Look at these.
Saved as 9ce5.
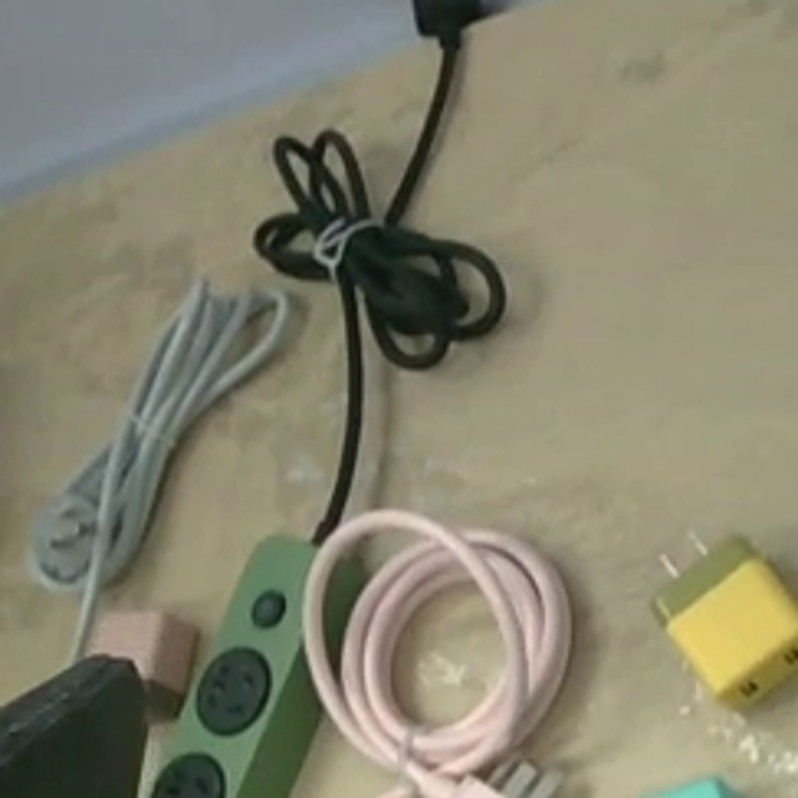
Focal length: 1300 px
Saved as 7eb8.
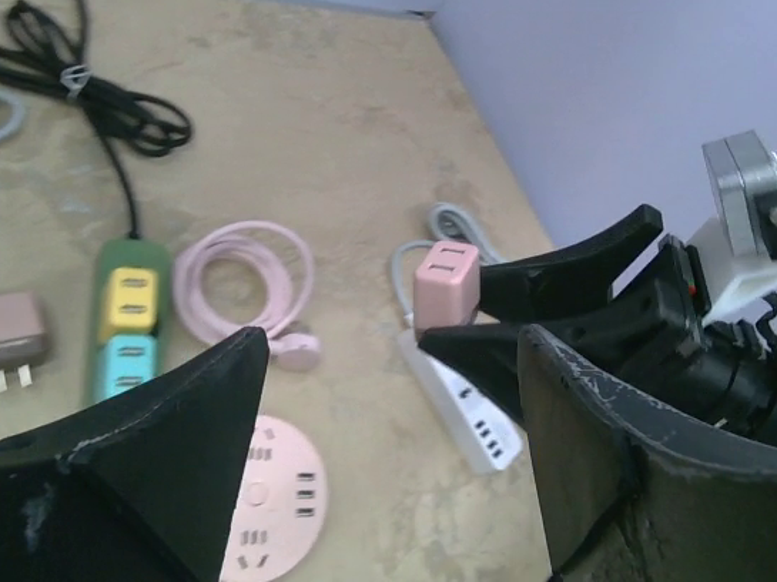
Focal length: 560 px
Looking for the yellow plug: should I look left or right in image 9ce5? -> right
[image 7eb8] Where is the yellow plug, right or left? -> left
